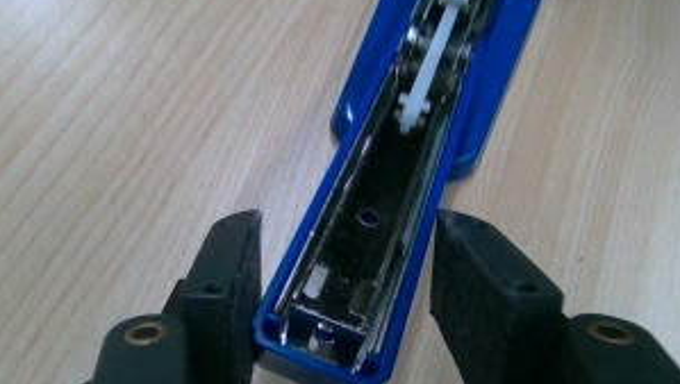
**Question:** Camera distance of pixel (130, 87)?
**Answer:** 17.3 cm

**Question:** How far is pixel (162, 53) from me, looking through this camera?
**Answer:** 18.2 cm

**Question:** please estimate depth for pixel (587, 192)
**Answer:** 16.8 cm

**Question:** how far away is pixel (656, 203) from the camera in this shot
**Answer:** 16.8 cm

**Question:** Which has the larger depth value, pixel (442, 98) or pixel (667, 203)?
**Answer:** Pixel (667, 203)

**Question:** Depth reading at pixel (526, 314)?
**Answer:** 7.1 cm

